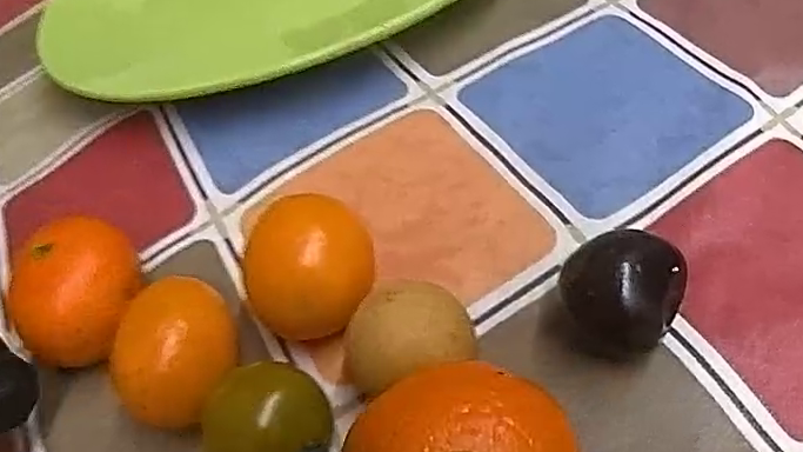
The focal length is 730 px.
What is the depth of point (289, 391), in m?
0.14
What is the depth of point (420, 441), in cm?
10.9
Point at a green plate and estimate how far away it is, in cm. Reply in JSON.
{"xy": [180, 5], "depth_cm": 27.5}
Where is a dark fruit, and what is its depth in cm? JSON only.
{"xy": [624, 281], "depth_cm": 14.8}
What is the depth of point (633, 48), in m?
0.22
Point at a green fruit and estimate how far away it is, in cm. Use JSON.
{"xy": [265, 414], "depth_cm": 14.0}
